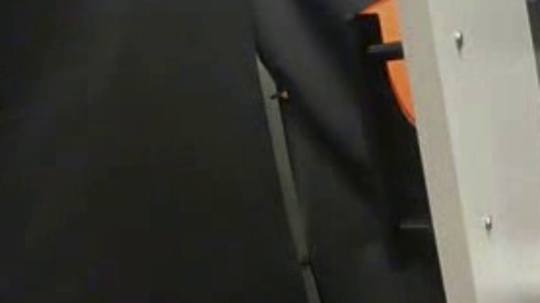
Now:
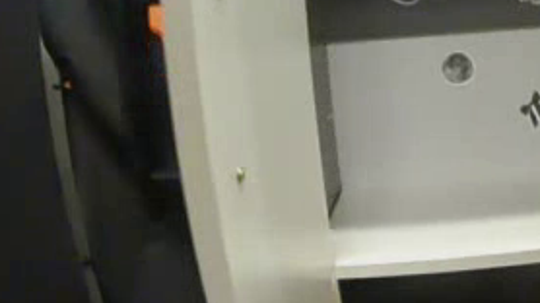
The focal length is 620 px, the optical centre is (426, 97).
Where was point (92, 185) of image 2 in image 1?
[313, 189]
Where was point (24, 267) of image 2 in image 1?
[244, 270]
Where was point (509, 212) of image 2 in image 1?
out of view
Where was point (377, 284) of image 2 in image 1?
out of view
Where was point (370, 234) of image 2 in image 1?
out of view
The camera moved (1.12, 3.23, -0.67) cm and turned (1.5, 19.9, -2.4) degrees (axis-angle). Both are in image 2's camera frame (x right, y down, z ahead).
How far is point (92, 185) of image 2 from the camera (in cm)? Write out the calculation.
In image 1: (313, 189)
Lens distortion: too large to triangulate
Estimated depth ≈ 115.9 cm
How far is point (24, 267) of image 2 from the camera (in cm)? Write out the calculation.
In image 1: (244, 270)
Lens distortion: too large to triangulate
Estimated depth ≈ 95.7 cm
